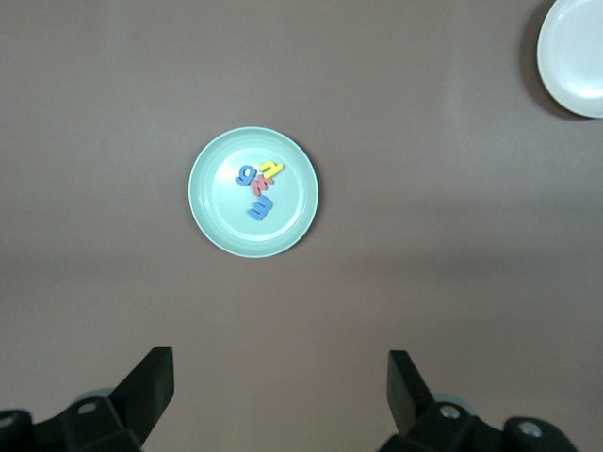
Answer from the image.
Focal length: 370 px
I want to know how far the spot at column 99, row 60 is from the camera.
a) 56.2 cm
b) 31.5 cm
a)
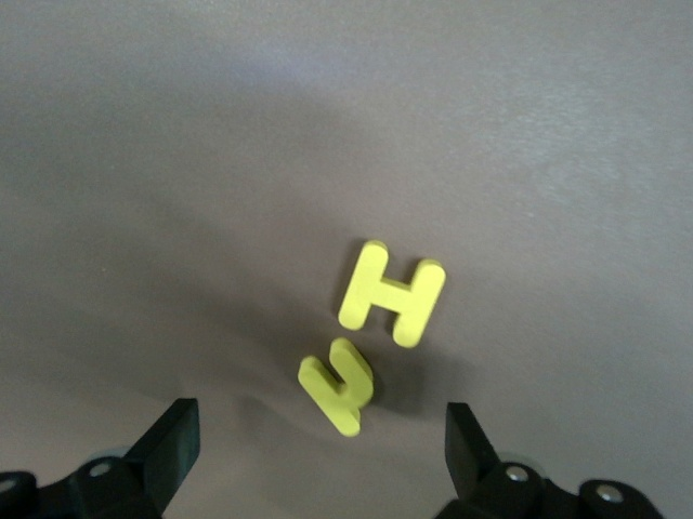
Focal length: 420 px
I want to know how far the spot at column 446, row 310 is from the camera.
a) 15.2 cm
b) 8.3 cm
a)
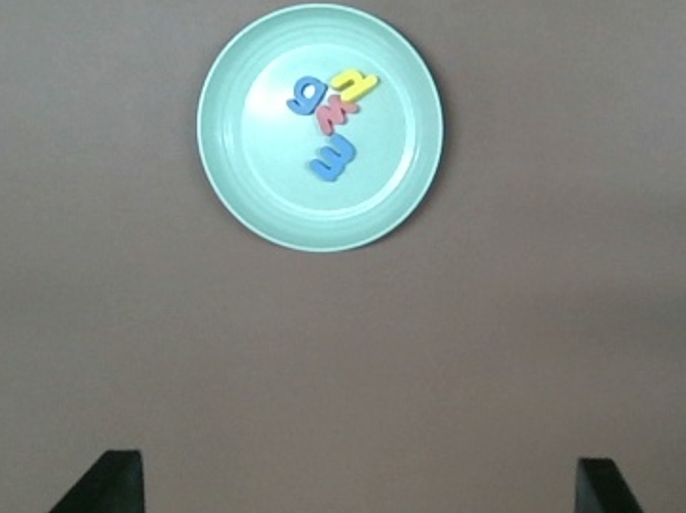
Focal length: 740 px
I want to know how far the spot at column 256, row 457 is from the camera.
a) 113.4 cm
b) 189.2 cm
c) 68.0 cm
c)
